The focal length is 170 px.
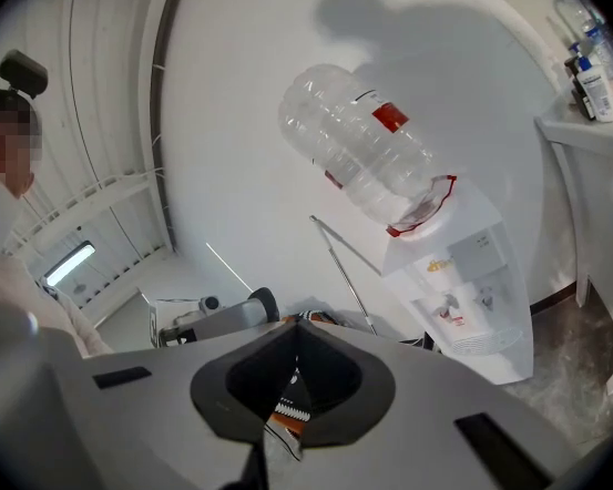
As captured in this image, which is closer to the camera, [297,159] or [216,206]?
[297,159]

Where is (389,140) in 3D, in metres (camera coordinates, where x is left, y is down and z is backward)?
(-0.166, -0.204, -0.279)

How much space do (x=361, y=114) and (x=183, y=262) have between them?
3.67 metres

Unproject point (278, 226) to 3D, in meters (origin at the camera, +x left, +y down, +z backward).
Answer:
(0.160, -0.106, -0.953)

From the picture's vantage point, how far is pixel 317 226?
0.78 metres

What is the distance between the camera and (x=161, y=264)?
2626 mm

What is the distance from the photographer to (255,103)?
580 millimetres

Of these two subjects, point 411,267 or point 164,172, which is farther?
point 164,172

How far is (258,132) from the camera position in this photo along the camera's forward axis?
2.175 feet

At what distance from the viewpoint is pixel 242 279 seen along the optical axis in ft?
5.76

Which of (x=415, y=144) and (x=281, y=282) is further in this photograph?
(x=281, y=282)

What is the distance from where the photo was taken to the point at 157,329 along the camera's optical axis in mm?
127

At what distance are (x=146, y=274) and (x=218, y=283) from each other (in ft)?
5.54

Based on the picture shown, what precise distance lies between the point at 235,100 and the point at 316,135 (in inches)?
25.19

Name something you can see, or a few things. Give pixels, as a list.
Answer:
- dispenser (461,286)

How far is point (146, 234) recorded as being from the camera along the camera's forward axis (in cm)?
211.6

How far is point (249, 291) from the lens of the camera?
182.0cm

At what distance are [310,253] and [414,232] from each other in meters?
0.62
